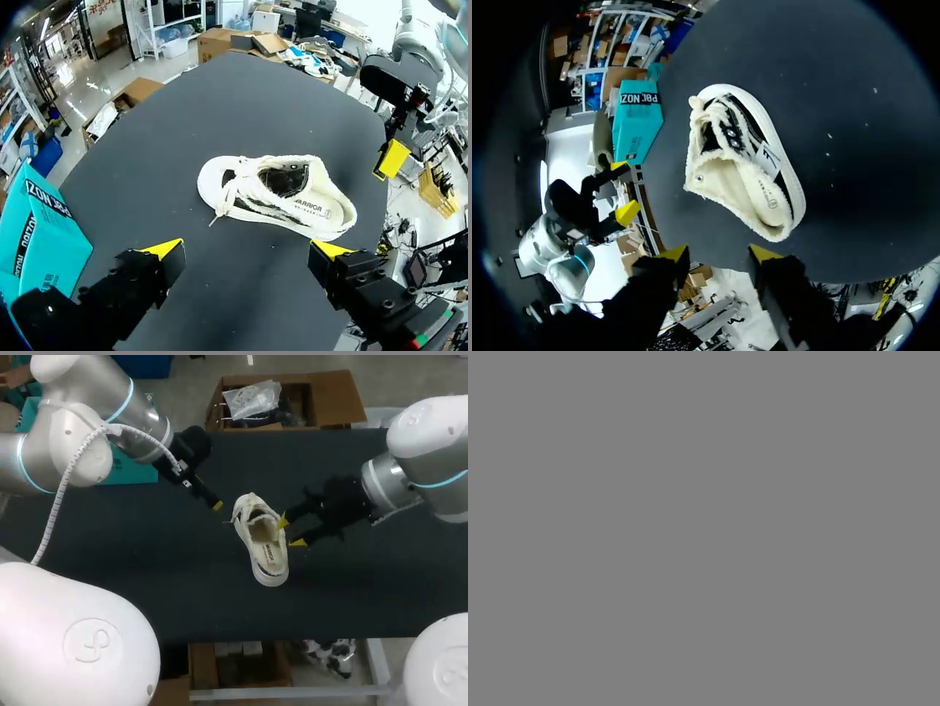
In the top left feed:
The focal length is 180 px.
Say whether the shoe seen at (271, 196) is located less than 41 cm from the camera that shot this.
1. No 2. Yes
2. Yes
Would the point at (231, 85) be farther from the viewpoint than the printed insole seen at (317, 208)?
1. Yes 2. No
1. Yes
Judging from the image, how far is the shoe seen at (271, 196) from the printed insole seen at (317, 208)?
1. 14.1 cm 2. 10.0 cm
2. 10.0 cm
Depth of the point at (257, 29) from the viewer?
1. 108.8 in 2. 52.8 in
1. 108.8 in
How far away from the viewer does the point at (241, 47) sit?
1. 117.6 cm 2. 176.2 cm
1. 117.6 cm
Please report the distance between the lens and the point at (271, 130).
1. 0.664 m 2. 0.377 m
2. 0.377 m
